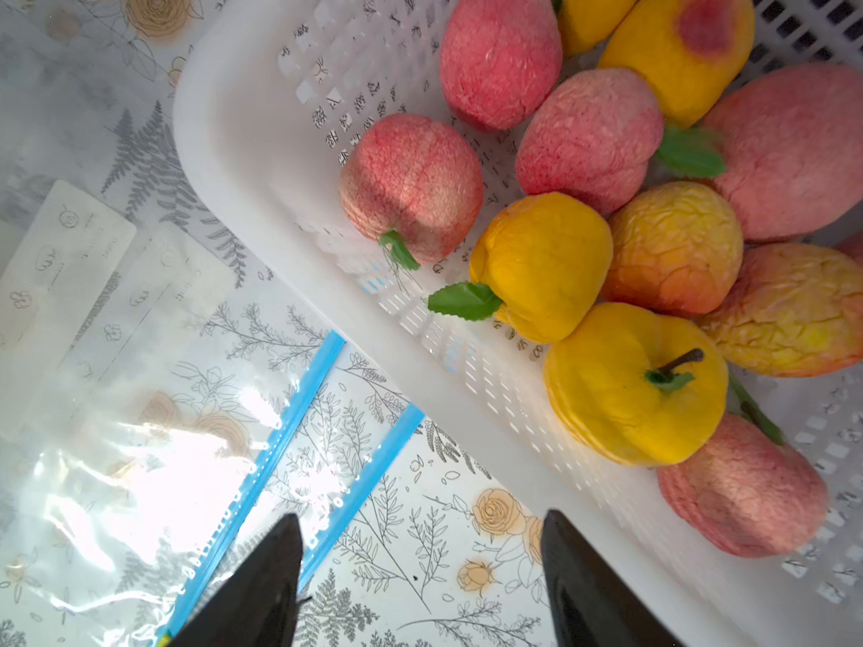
From the camera's view, relative to the peaches, the white basket seen at (x=286, y=224) is on the left.
Gripper direction (vertical, image) to get closer to the white basket seen at (x=286, y=224): up.
best vertical move in the frame to get closer to the peaches: up
